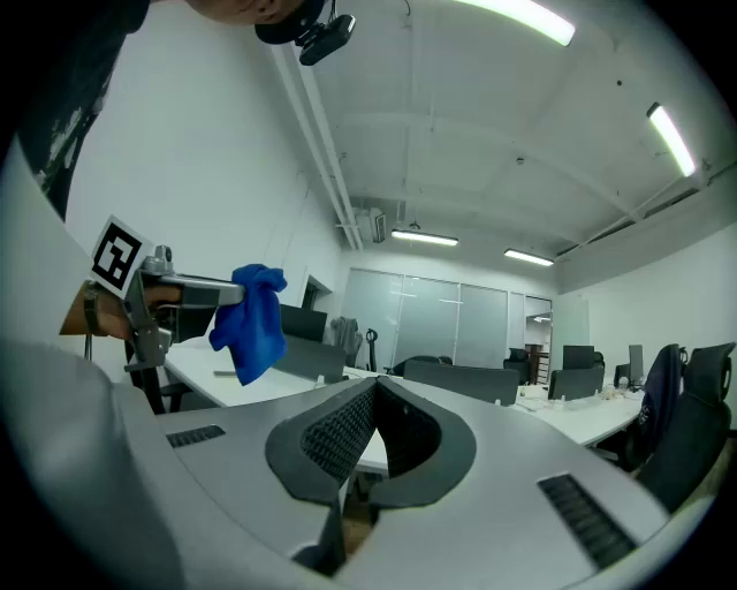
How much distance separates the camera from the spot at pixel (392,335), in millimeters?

3237

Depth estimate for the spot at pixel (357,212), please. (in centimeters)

288.3

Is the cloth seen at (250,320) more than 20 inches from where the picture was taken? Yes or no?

no

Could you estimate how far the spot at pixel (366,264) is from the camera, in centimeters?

352.7

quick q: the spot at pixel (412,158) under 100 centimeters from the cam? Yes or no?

no

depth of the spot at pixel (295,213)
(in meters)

1.800

